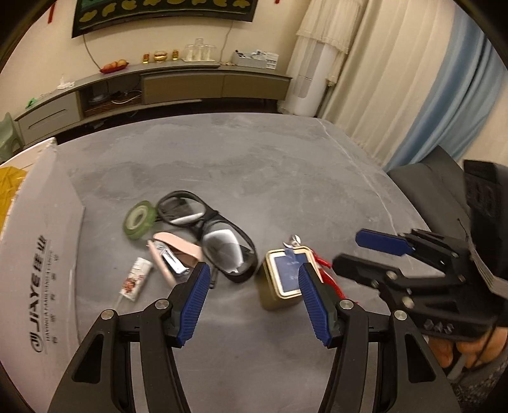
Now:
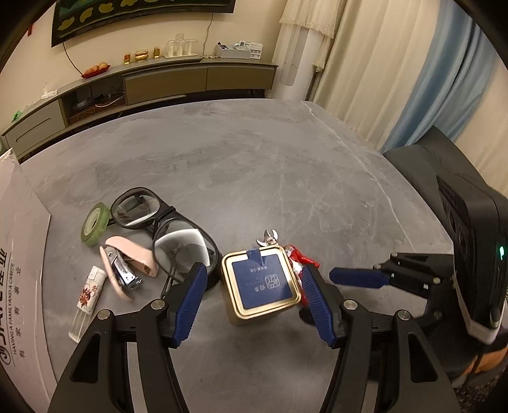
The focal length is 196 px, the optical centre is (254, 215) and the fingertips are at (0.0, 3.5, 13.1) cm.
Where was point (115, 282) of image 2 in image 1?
[166, 272]
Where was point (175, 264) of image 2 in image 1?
[217, 258]
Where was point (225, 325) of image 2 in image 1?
[258, 309]
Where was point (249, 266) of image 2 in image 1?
[286, 260]
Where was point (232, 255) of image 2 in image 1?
[273, 252]
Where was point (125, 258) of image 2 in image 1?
[175, 251]
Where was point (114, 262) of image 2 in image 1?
[163, 254]
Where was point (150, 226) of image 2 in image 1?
[196, 226]
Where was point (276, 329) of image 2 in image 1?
[298, 314]
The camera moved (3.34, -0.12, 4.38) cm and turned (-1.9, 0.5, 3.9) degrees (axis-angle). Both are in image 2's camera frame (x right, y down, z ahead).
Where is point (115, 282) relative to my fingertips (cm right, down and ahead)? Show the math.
Match in image 1: (166, 272)
Lens distortion: too large to triangulate
Depth by eye ~ 12.2 cm
Right of the camera ~ -11.3 cm
Down from the camera ~ 5.4 cm
From the fingertips = (right, down, depth) - fingertips = (-11.3, 5.4, 12.2) - (0.0, 3.5, 13.1) = (-11.3, 1.9, -0.9) cm
Between the fingers? no
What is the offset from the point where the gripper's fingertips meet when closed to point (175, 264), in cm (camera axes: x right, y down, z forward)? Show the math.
Match in image 1: (217, 258)
Lens distortion: too large to triangulate
Depth by eye ~ 15.1 cm
Right of the camera ~ -6.6 cm
Down from the camera ~ 4.1 cm
From the fingertips = (right, down, depth) - fingertips = (-6.6, 4.1, 15.1) - (0.0, 3.5, 13.1) = (-6.6, 0.6, 2.0) cm
Between the fingers? no
